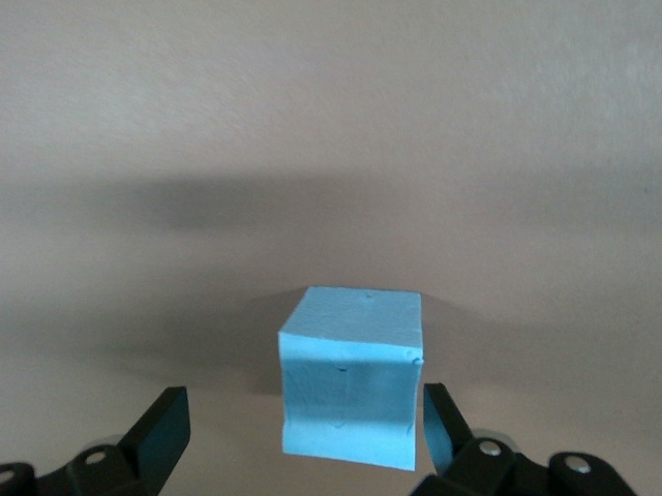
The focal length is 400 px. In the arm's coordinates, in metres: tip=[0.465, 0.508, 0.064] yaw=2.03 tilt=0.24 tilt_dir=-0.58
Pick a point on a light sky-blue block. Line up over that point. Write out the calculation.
Light sky-blue block: pixel (353, 389)
Spot straight below the gripper: (307, 394)
Offset right in the picture: about 0.019 m
Offset up in the picture: about 0.005 m
Picture right, in the arm's axes = (cos(yaw), sin(yaw)) = (cos(2.03), sin(2.03)) = (-0.443, 0.896)
Picture up, in the arm's axes = (-sin(yaw), cos(yaw)) = (-0.896, -0.443)
Move = offset right * picture right + offset up * picture up = 0.019 * (-0.443, 0.896) + 0.005 * (-0.896, -0.443) = (-0.013, 0.015) m
Target = tip + move = (0.465, 0.508) + (-0.013, 0.015) = (0.452, 0.523) m
Distance to move = sqrt((-0.013)^2 + 0.015^2) = 0.01985 m
Lined up before the move (within 0.02 m)? 0.01985 < 0.02, so yes
